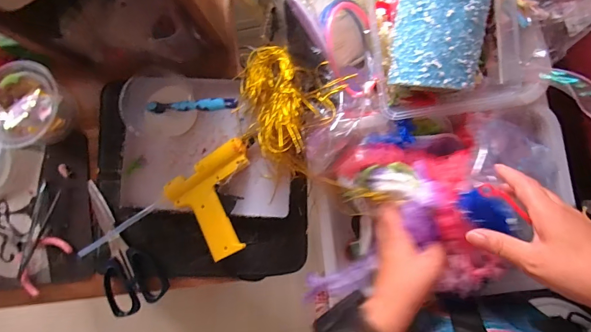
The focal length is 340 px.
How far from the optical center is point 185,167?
487 mm

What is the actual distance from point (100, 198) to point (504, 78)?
555mm

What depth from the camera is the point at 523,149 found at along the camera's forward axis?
396mm

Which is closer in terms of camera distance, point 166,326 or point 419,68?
point 419,68

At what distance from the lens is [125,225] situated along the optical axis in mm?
477

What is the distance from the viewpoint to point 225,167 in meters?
0.445

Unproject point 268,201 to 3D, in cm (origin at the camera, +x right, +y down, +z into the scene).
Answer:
(-3.7, 4.8, 46.7)

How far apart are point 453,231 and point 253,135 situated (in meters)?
0.260

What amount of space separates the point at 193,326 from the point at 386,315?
1103 millimetres

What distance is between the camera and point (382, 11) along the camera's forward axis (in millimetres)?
435

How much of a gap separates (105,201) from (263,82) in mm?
280

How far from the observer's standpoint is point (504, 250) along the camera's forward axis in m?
0.300

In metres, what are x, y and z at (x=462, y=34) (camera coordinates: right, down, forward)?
(0.180, -0.142, 0.360)

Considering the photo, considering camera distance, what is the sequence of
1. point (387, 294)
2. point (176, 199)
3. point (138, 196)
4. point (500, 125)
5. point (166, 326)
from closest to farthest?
point (387, 294), point (500, 125), point (176, 199), point (138, 196), point (166, 326)

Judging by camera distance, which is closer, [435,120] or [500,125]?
[500,125]

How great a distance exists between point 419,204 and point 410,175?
4.0 cm

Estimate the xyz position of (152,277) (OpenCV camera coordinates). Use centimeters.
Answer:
(-19.5, 15.2, 47.2)

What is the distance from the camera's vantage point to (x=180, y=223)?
0.461m

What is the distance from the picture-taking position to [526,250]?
0.949ft

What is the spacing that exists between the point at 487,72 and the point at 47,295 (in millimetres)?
678

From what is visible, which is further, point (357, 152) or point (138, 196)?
point (138, 196)

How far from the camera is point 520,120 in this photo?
436 mm

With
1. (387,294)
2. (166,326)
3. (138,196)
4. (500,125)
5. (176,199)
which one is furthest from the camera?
(166,326)
